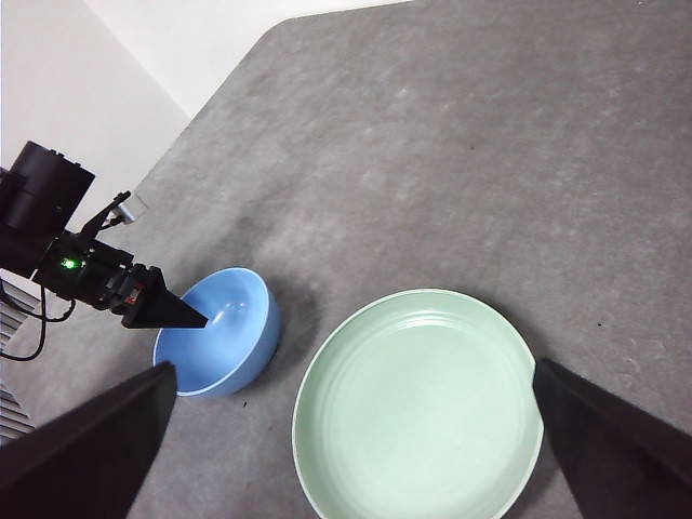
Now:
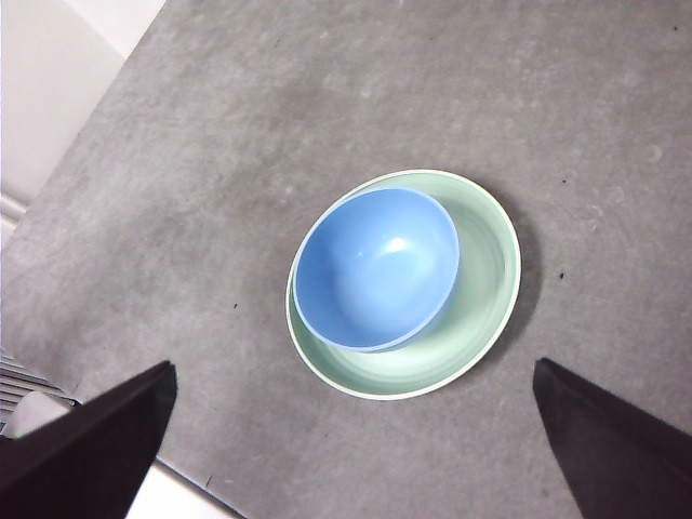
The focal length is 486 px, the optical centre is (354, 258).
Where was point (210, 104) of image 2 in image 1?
[252, 185]
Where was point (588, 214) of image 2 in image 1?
[623, 368]
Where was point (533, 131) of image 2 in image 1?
[569, 262]
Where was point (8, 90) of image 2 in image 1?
[76, 140]
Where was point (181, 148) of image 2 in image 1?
[219, 226]
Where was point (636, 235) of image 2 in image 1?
[676, 401]
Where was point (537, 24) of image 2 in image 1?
[582, 146]
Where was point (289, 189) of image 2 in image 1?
[314, 285]
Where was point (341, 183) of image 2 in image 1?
[366, 287]
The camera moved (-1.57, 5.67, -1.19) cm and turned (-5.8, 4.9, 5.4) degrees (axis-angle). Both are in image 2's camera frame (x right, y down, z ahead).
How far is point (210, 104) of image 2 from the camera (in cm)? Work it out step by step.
Match in image 1: (252, 185)
Lens distortion: small
With the camera's turn undone = (252, 185) rotated by (5.8, -4.9, -5.4) degrees = (196, 144)
Disparity in y = 144 - 104 = 40 px
Pixels from centre = 144 - 258 = -114 px
Depth = (focal length · move down - pixels from centre · move ahead) / disparity = (486 · 5.67 - (-114) · (-1.19)) / 40 = (2755.62 - 135.66) / 40 = 2619.96 / 40 = 65.5 cm
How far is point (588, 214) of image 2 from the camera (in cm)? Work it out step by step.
Match in image 1: (623, 368)
Lens distortion: small
With the camera's turn undone = (623, 368) rotated by (5.8, -4.9, -5.4) degrees = (574, 292)
Disparity in y = 292 - 214 = 78 px
Pixels from centre = 292 - 258 = 34 px
Depth = (focal length · move down - pixels from centre · move ahead) / disparity = (486 · 5.67 - 34 · (-1.19)) / 78 = (2755.62 - (-40.46)) / 78 = 2796.08 / 78 = 35.8 cm
